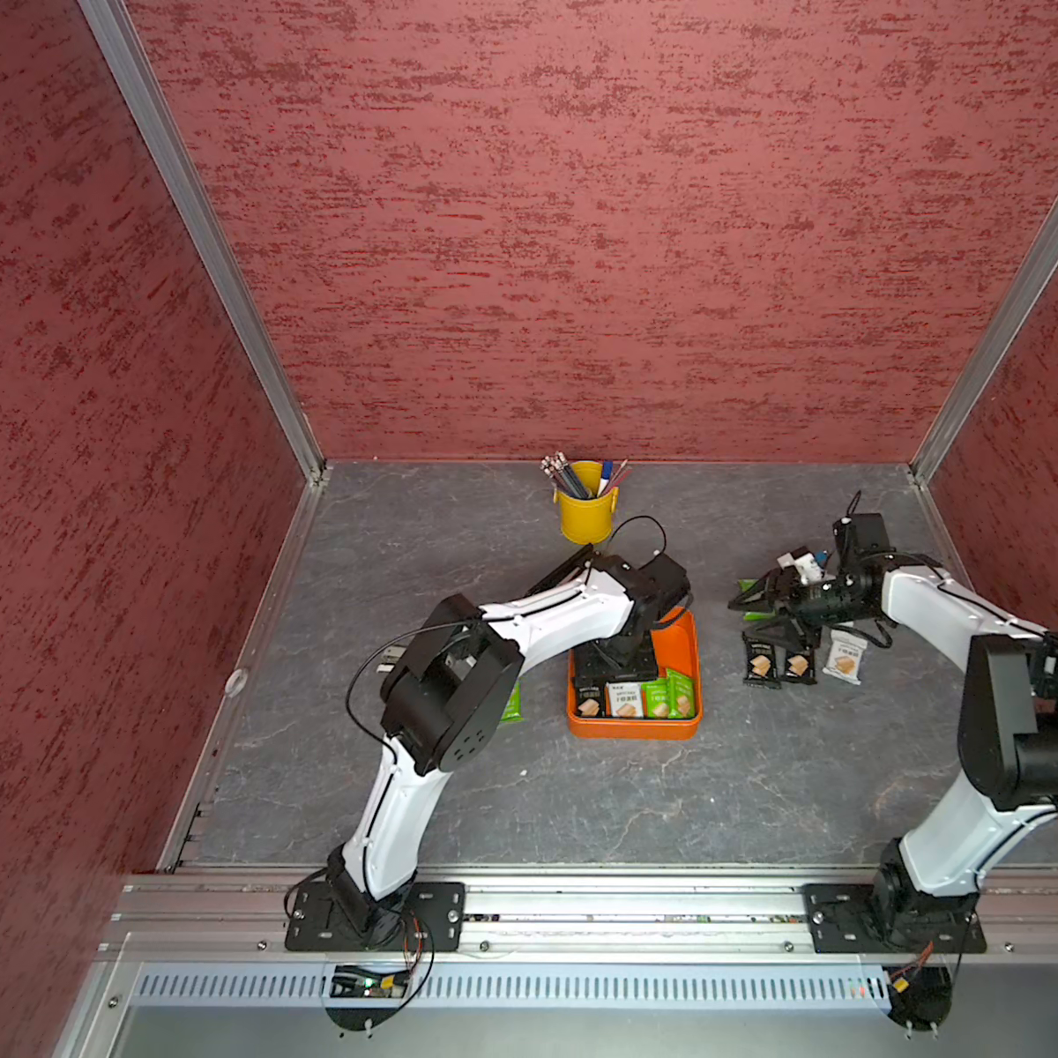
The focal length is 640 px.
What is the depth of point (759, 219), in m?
0.900
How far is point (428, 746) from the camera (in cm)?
53.3
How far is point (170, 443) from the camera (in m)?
0.851
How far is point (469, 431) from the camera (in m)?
1.218
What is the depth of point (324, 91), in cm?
77.9
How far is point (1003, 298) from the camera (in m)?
0.991
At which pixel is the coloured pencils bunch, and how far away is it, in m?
(555, 466), 0.991 m
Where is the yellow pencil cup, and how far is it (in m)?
(585, 518), 1.074 m
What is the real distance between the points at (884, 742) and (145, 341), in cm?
111.8
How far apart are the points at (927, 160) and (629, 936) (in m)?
1.046
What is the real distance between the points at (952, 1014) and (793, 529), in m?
0.693
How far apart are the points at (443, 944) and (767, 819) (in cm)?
42.4
